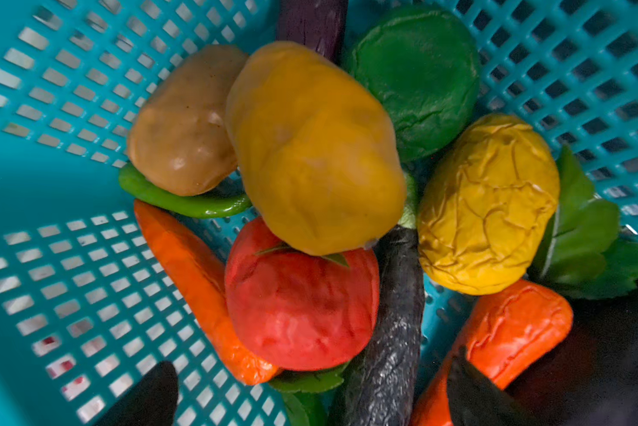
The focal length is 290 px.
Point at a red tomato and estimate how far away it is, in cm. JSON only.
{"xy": [301, 301], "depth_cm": 11.6}
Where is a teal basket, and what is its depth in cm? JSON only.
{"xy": [57, 30], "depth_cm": 12.7}
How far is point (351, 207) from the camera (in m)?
0.098
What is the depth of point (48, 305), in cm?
13.3
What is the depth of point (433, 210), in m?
0.140
